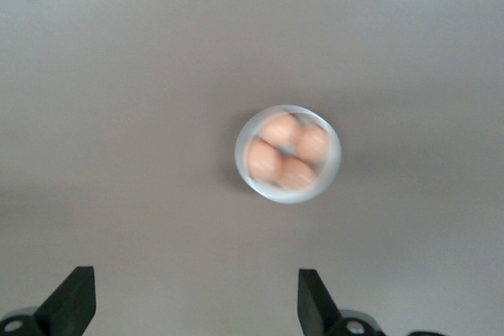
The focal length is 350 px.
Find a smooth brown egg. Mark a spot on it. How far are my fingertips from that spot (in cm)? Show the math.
Where the fingertips would meet: pixel (199, 276), depth ~ 16.4 cm
Smooth brown egg: pixel (280, 131), depth ~ 40.7 cm
Forward = object depth - fingertip depth = 40.7 - 16.4 = 24.3 cm
Right of the fingertips ~ 7.9 cm
Down from the fingertips ~ -8.2 cm
Straight-line distance = sqrt(forward**2 + right**2 + down**2) = sqrt(24.3**2 + 7.9**2 + (-8.2)**2) = 26.8 cm
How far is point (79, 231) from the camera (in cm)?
48.3
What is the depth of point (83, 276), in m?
0.137
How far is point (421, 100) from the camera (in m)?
0.461
